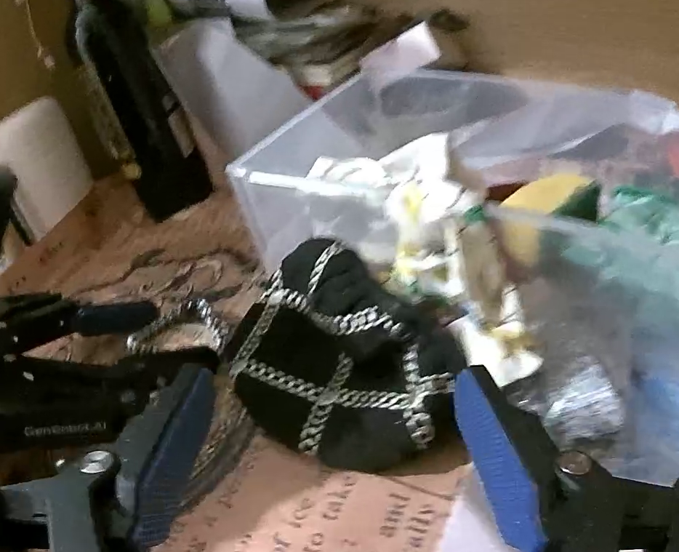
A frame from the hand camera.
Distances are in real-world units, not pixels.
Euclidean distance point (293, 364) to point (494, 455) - 12.7 cm
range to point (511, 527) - 7.2 cm
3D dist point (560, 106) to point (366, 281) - 19.6 cm
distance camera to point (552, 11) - 30.3 cm
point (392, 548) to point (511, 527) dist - 8.4 cm
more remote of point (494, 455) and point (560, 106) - Point (560, 106)
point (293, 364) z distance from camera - 20.3 cm
